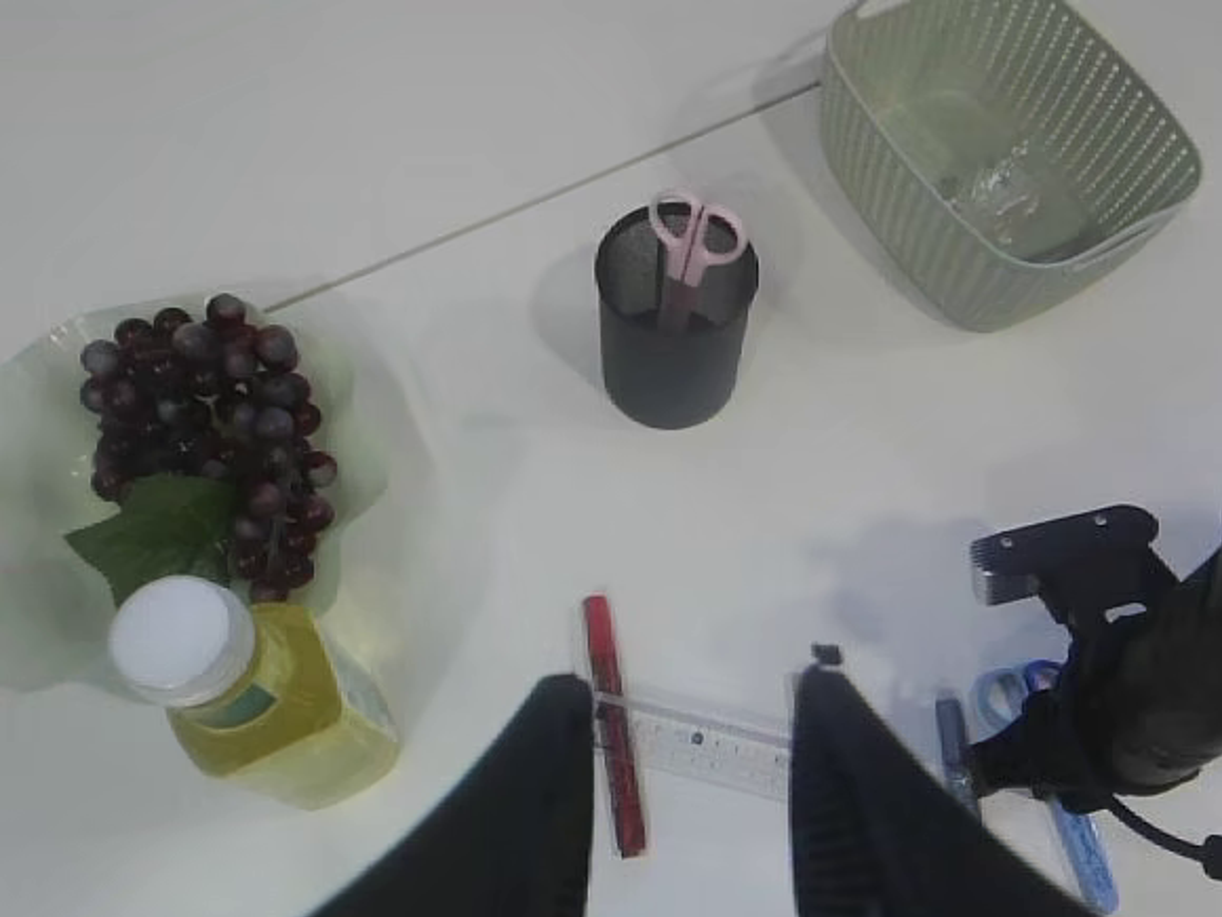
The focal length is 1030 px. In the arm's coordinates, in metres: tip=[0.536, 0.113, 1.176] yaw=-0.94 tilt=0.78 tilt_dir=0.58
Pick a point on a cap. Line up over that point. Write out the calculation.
Cap: pixel (184, 637)
Spot straight below the gripper: (640, 886)
Error right in the image ≈ -0.151 m
Error up in the image ≈ 0.066 m
Image right, in the arm's axes = (cos(yaw), sin(yaw)) = (cos(-0.94), sin(-0.94)) = (0.590, -0.808)
Image up, in the arm's axes = (-sin(yaw), cos(yaw)) = (0.808, 0.590)
Move = error right × image right + error up × image up = -0.151 × (0.590, -0.808) + 0.066 × (0.808, 0.590) = (-0.036, 0.161) m
Target = tip + move = (0.536, 0.113) + (-0.036, 0.161) = (0.500, 0.274) m
Distance to move = √((-0.036)² + 0.161²) = 0.165 m
Already lined up (within 0.02 m)? 0.165 ≥ 0.02, so no
